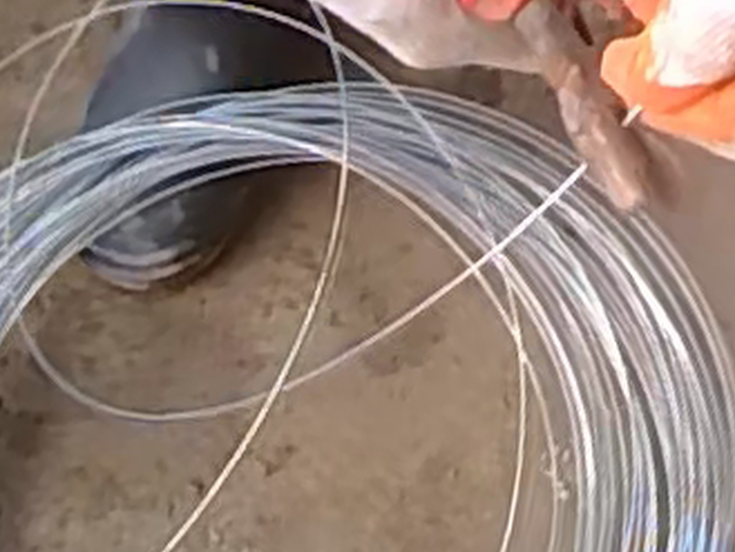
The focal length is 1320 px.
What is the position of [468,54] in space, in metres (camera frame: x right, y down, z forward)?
(0.033, -0.072, 0.431)

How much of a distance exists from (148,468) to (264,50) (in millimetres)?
237

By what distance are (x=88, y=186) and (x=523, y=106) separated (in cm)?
26.4

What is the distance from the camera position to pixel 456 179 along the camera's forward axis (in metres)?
0.706

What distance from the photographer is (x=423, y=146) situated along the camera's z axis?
0.708 metres

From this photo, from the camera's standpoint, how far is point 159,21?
732mm

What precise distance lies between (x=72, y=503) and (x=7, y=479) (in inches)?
1.57

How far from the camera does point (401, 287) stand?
768 millimetres

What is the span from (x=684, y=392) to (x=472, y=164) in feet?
0.547

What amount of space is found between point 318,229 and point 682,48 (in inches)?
17.17

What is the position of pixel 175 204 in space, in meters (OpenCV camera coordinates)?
(-0.103, -0.038, 0.720)

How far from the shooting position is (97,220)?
719mm

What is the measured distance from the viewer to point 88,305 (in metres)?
0.773

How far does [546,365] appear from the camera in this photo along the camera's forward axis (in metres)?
0.697

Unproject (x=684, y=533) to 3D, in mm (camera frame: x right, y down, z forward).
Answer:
(166, 134, 675)

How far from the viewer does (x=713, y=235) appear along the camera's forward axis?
0.747 meters

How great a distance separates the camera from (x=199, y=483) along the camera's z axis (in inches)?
28.16
